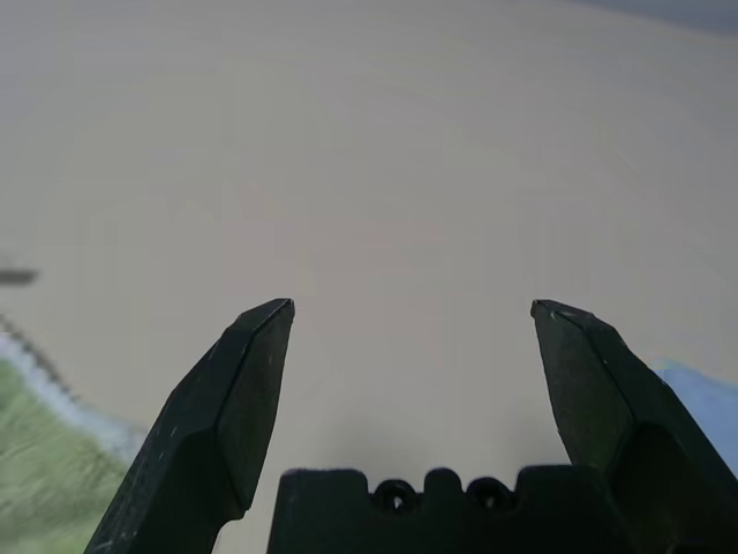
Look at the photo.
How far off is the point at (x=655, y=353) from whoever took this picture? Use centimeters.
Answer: 26.2
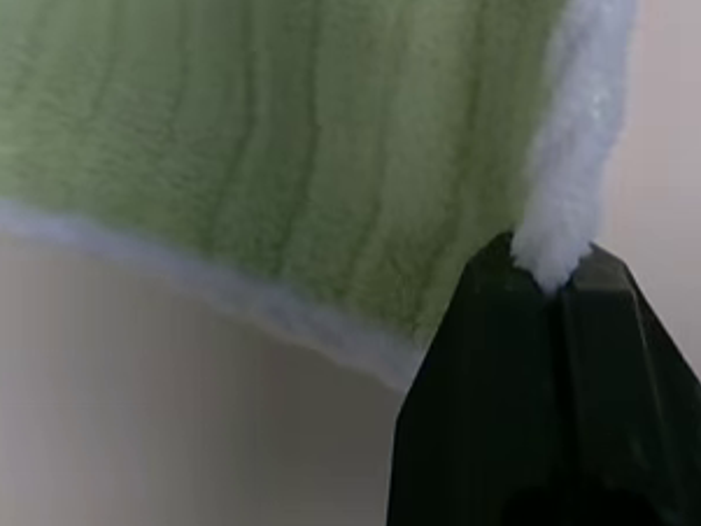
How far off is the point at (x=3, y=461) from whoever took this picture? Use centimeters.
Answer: 21.5
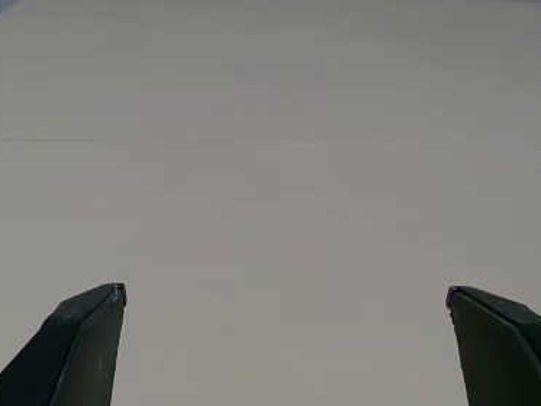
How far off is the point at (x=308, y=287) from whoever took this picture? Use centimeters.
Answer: 29.1
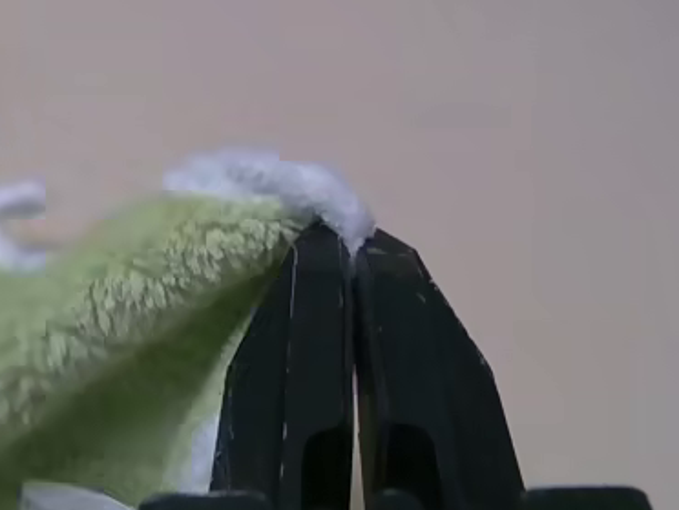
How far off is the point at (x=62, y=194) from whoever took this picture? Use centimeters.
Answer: 31.4
